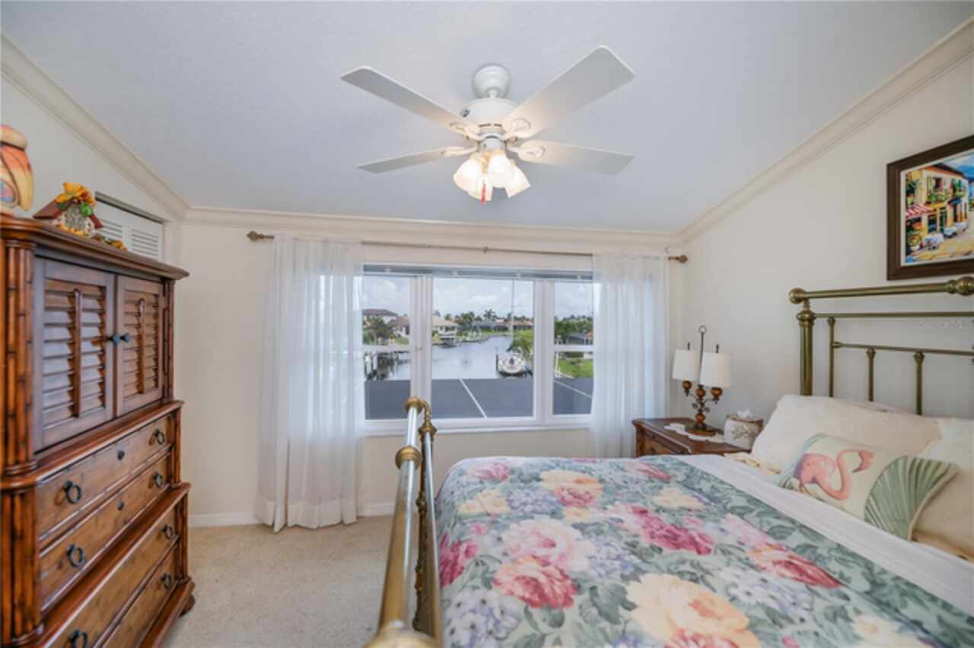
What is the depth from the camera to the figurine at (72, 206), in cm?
124.8
